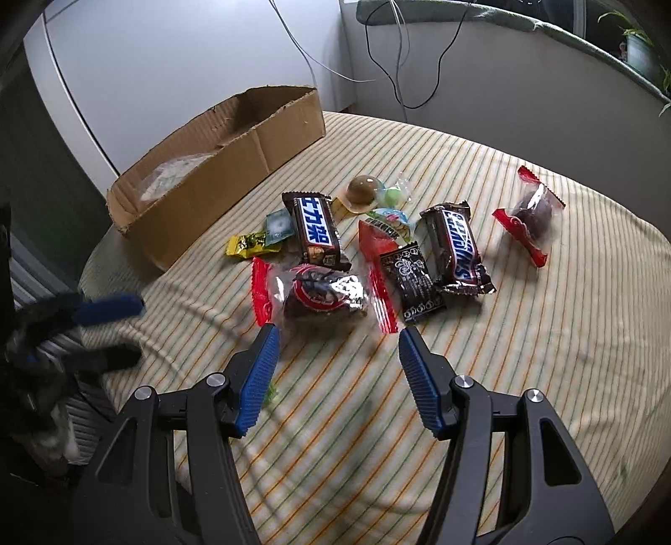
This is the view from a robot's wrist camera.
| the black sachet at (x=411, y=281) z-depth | 15.8 cm |
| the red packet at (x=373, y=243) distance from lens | 17.4 cm |
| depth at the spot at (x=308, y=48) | 43.5 cm |
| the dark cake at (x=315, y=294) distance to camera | 13.4 cm |
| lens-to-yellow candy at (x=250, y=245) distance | 19.6 cm |
